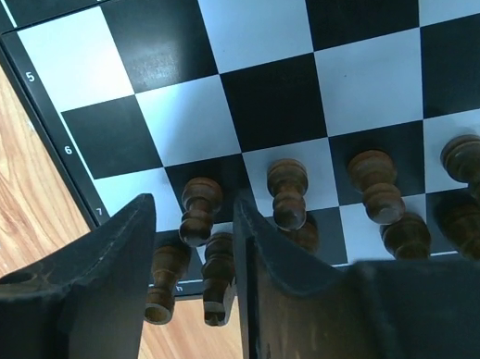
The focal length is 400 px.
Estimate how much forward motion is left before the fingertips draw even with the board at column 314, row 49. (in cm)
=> ~2.5 centimetres
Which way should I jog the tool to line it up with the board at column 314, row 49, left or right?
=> Right
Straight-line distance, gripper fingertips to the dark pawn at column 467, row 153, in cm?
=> ~9.6 centimetres
